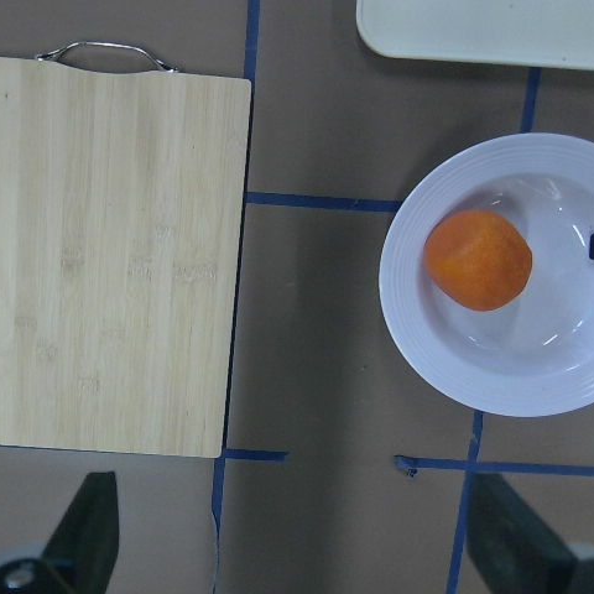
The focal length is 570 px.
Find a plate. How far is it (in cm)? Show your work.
Pixel: (540, 355)
Edges: (499, 137), (499, 413)
Size in pixels = 413 - 137 = 276 px
Real size: about 24.2 cm
Depth = focal length * real size / size in pixels = 570 * 24.2 / 276 = 50.0 cm
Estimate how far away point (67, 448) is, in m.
0.528
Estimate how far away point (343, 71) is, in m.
0.481
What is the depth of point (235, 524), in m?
0.555
